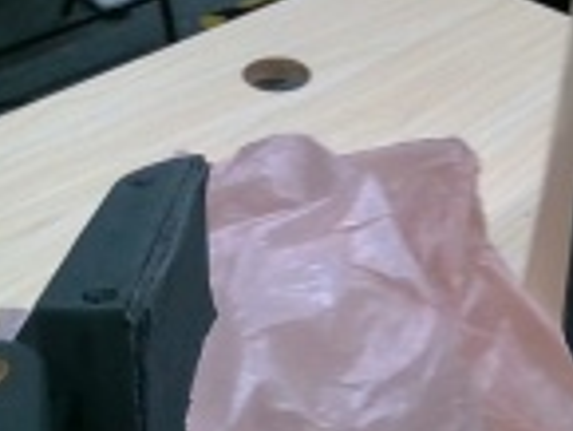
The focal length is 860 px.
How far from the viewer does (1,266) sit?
471mm

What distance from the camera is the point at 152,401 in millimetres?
80

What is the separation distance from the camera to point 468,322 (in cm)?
23.5

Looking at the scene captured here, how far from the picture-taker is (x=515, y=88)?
2.043 ft

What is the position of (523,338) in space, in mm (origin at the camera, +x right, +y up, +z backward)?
(63, -32, -227)

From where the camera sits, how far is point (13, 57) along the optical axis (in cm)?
185.8

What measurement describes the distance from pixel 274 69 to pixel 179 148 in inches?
4.65

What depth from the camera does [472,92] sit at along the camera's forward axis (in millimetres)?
618

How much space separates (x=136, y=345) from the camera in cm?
7.7

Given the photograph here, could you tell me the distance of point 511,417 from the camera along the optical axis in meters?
0.217

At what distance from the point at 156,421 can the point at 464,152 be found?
0.189m

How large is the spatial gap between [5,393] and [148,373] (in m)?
0.014

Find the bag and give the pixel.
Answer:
(393, 385)

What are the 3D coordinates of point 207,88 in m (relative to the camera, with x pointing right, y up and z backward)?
(-0.056, 0.091, -0.614)

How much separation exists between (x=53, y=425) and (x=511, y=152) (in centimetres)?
52.3
